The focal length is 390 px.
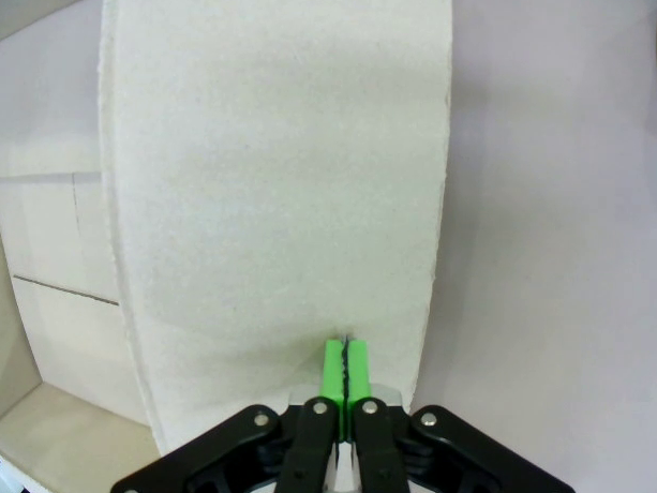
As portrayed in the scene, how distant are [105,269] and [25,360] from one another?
7.29 inches

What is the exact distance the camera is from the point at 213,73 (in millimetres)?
98

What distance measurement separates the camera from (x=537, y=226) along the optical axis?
0.182m

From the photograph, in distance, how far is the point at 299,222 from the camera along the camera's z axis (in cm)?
11.7

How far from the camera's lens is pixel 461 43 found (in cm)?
16.3

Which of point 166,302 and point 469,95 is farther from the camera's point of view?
point 469,95

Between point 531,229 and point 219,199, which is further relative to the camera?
point 531,229

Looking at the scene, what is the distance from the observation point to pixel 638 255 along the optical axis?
0.172 m

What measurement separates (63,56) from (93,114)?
5.7 centimetres

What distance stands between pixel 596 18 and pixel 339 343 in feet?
0.685

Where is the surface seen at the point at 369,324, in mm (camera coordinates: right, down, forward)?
(14, 27, 132)

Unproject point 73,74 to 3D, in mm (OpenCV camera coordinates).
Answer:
(-173, -118, 200)

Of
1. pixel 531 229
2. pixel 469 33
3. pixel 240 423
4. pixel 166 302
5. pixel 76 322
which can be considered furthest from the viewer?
pixel 76 322

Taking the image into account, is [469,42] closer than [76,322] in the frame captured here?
Yes

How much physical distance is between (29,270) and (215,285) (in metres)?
0.268

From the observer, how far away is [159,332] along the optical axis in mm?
121

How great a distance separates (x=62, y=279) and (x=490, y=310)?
1.015 feet

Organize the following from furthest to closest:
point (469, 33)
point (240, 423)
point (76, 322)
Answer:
1. point (76, 322)
2. point (469, 33)
3. point (240, 423)

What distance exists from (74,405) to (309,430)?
33.1 cm

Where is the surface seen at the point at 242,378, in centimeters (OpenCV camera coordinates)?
(-3.1, 4.8, 13.1)

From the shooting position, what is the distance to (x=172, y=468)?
74 mm

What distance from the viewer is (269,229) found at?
0.116m

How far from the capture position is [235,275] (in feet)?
0.388
